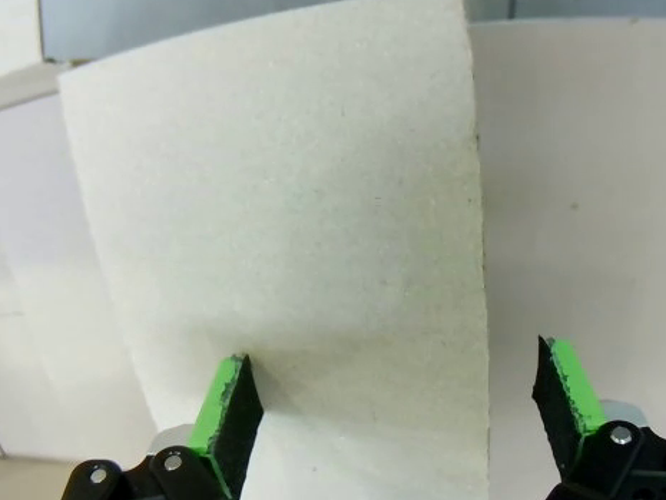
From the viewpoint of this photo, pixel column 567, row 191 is 24.9cm away.
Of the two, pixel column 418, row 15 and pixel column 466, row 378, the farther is pixel column 466, row 378.
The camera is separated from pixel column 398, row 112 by 11.3cm.
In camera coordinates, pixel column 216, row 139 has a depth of 12.5cm.
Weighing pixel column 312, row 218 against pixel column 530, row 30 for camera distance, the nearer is pixel column 312, row 218.
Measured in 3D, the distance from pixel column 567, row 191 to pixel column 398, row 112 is 17.3cm.
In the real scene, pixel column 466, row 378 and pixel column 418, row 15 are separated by 9.3cm, point to point.
